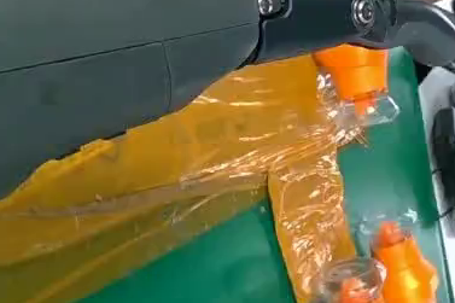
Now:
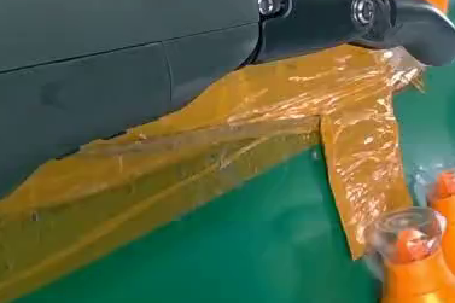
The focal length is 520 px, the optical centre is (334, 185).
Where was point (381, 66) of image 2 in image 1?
[327, 125]
